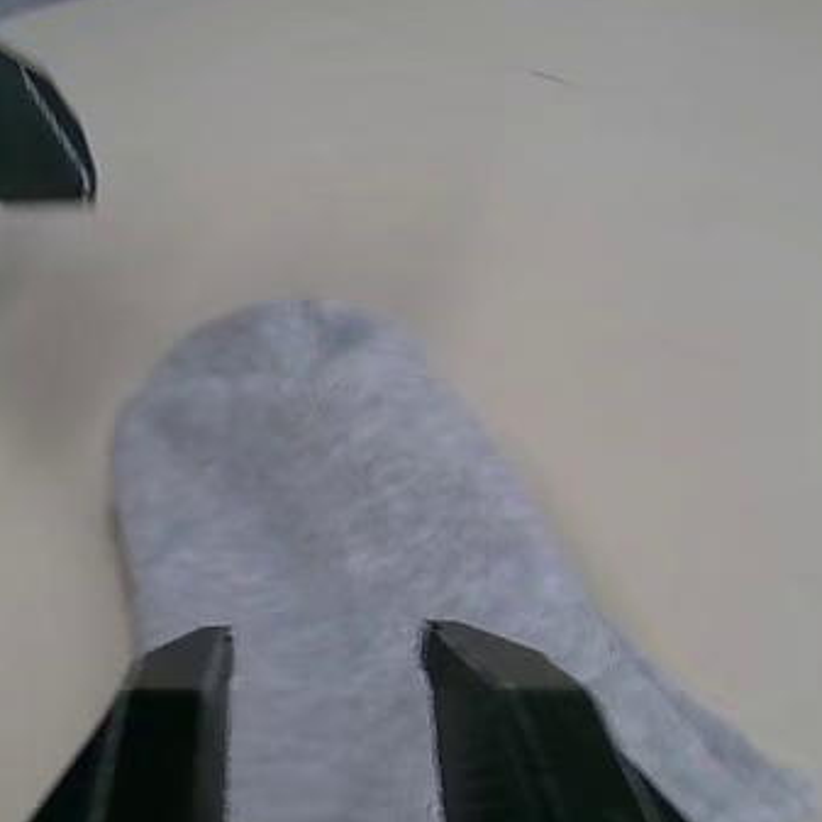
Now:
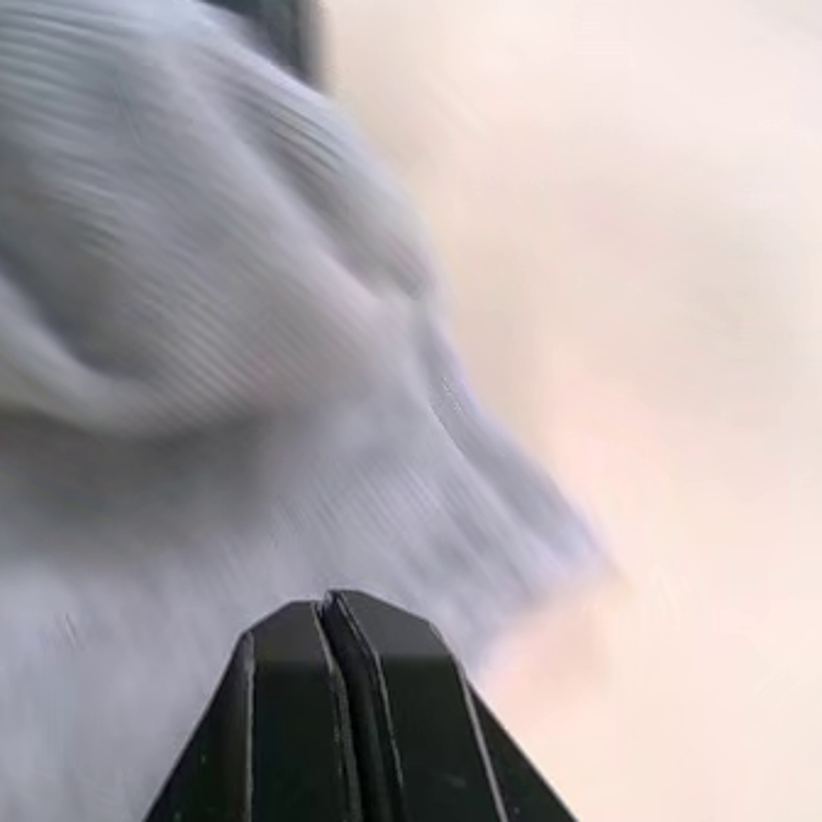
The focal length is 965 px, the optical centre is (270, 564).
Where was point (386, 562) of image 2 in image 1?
hidden
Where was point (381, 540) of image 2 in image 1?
hidden
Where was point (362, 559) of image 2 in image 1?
hidden
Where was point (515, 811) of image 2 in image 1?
on the gripper
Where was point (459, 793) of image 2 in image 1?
on the gripper
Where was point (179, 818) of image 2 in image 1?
on the gripper
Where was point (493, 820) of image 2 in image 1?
on the gripper
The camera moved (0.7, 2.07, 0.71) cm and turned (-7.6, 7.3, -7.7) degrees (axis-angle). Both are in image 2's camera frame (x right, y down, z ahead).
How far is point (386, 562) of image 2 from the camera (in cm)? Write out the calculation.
In image 1: hidden, so can't triangulate
Depth by eye ≈ 12.6 cm
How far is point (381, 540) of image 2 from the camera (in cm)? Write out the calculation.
In image 1: hidden, so can't triangulate
Depth by eye ≈ 12.8 cm
